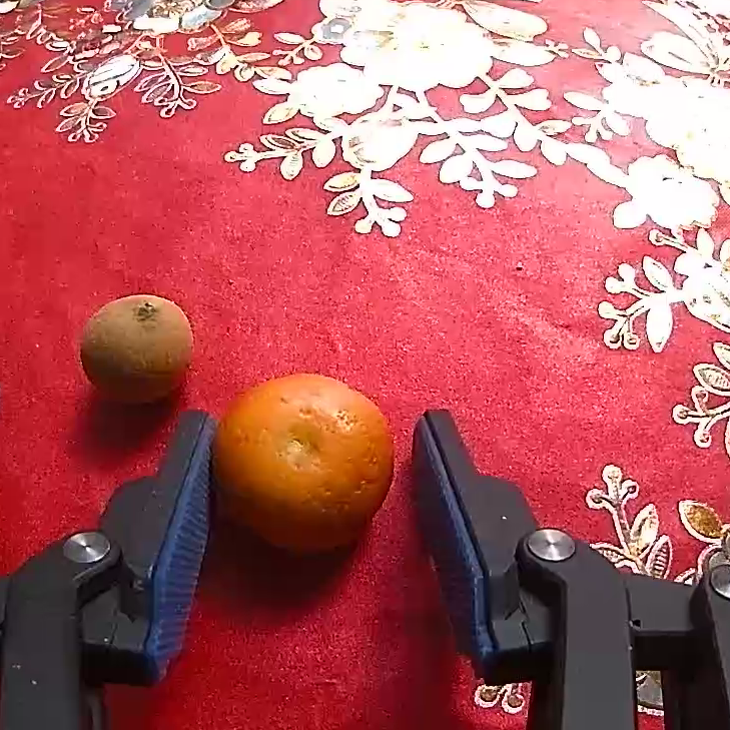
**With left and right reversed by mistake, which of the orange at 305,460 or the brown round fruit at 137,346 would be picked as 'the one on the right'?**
the brown round fruit

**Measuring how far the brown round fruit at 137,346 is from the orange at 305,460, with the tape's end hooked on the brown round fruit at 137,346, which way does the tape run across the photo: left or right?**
right

